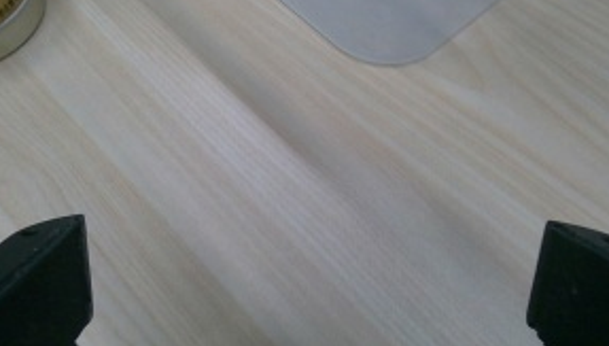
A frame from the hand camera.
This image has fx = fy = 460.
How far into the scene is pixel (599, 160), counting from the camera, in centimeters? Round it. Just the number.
19
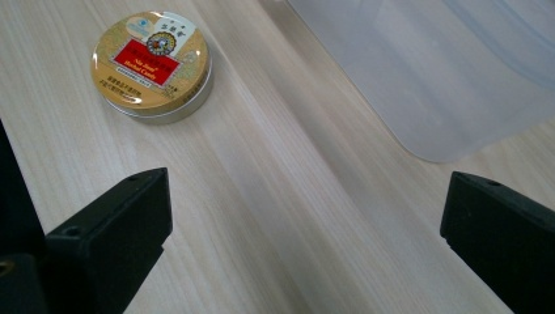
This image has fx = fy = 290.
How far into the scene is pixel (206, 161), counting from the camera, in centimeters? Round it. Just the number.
17
